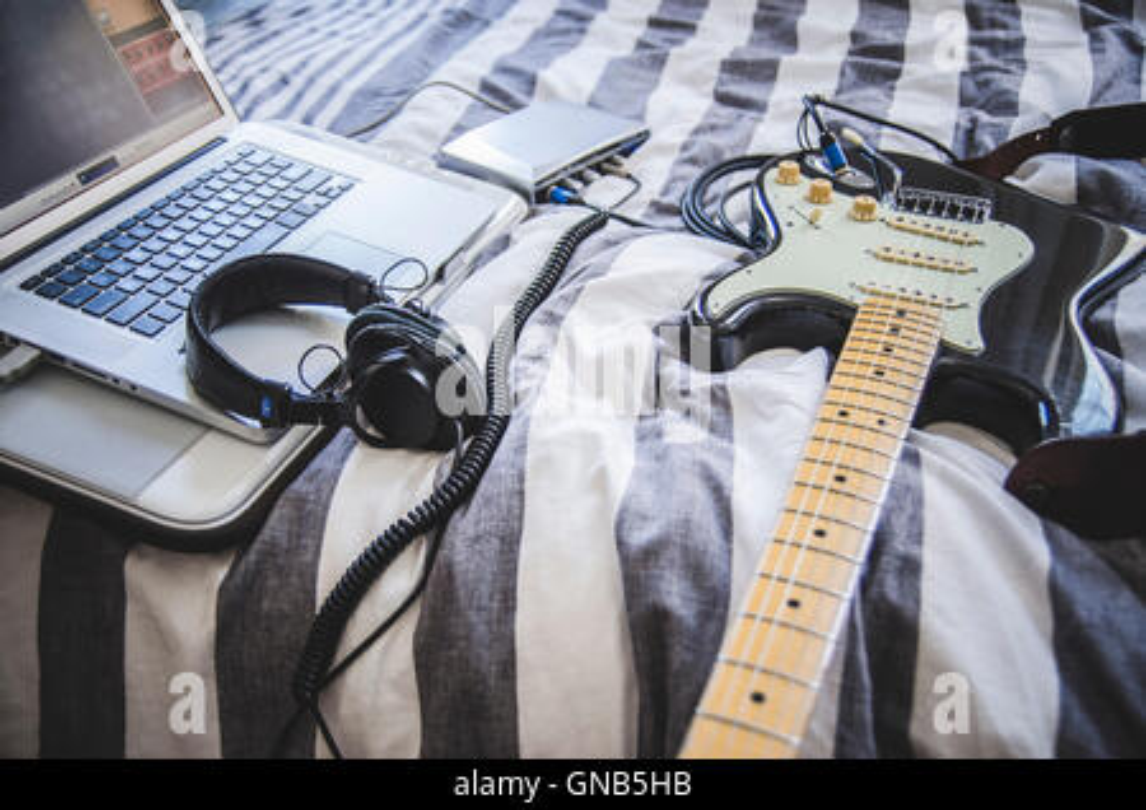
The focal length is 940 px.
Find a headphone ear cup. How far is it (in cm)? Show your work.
Pixel: (403, 375)
Endpoints: (385, 304), (418, 447)
Apparent size = sqrt((418 - 385)**2 + (447 - 304)**2) = 147 px
Physical size ~ 9.2 cm
Depth = focal length * physical size / apparent size = 940 * 9.2 / 147 = 58.8 cm
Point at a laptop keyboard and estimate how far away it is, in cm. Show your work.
Pixel: (187, 240)
Endpoints: (59, 304), (327, 171)
Apparent size = sqrt((327 - 59)**2 + (304 - 171)**2) = 299 px
Physical size ~ 23.7 cm
Depth = focal length * physical size / apparent size = 940 * 23.7 / 299 = 74.5 cm
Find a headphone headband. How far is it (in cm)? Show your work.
Pixel: (261, 296)
Endpoints: (217, 406), (314, 261)
Apparent size = sqrt((314 - 217)**2 + (406 - 261)**2) = 174 px
Physical size ~ 11.9 cm
Depth = focal length * physical size / apparent size = 940 * 11.9 / 174 = 64.3 cm
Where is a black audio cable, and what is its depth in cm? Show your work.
Pixel: (429, 508)
Endpoints: (276, 752), (597, 212)
Apparent size = sqrt((597 - 276)**2 + (752 - 212)**2) = 628 px
Physical size ~ 37.6 cm
Depth = focal length * physical size / apparent size = 940 * 37.6 / 628 = 56.3 cm
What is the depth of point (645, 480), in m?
0.572
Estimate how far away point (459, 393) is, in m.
0.596
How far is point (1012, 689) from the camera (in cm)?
48.7
